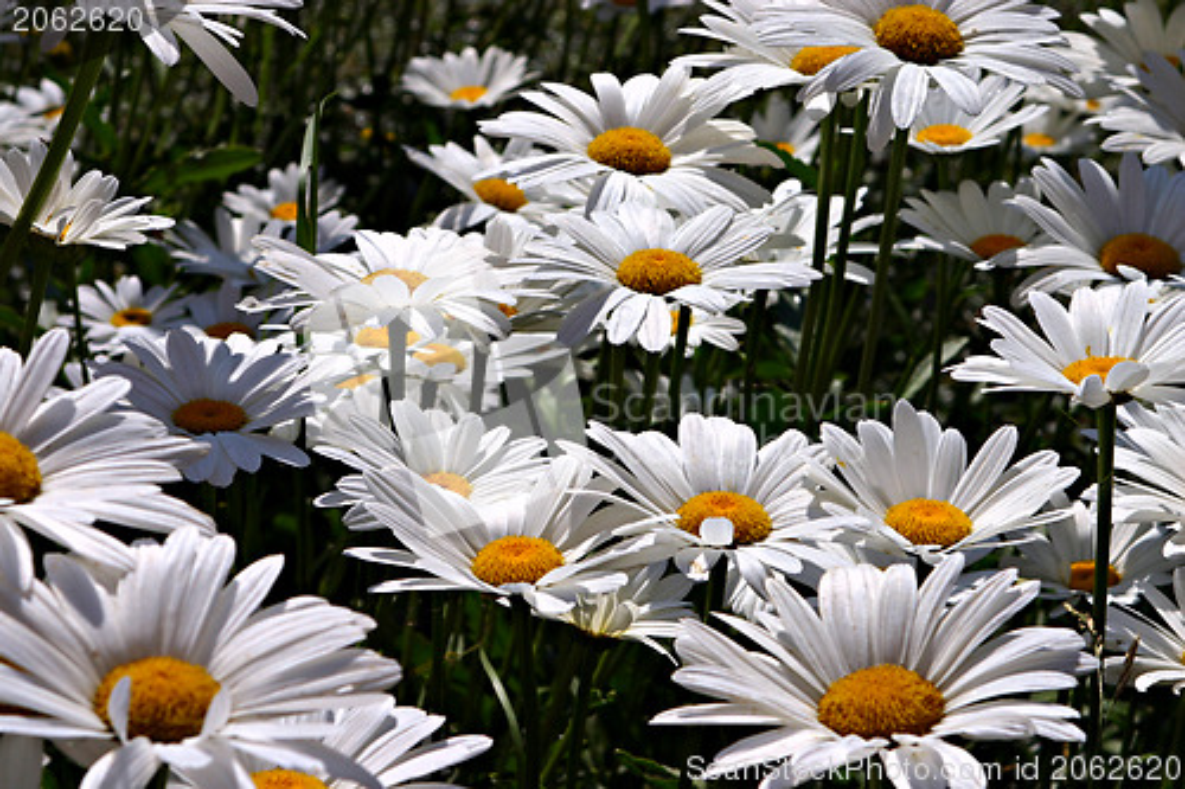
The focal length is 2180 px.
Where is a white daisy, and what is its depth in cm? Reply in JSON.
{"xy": [636, 143], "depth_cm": 56.5}
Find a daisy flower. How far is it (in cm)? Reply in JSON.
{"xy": [880, 676], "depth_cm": 39.4}
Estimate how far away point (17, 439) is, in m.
0.40
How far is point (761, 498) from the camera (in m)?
0.46
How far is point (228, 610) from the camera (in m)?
0.37
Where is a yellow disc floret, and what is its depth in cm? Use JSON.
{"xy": [162, 697], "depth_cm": 35.1}
